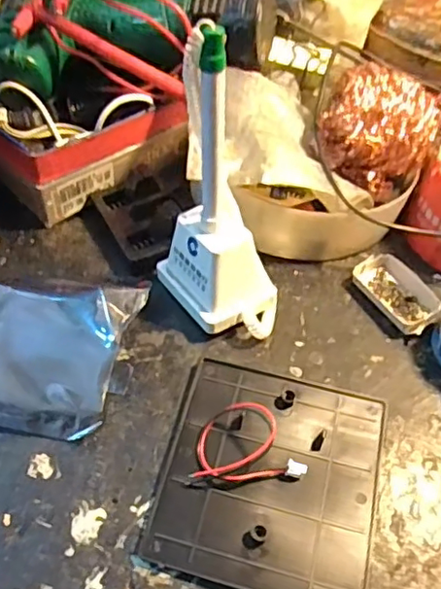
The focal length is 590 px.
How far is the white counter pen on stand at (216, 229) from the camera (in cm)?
27.5
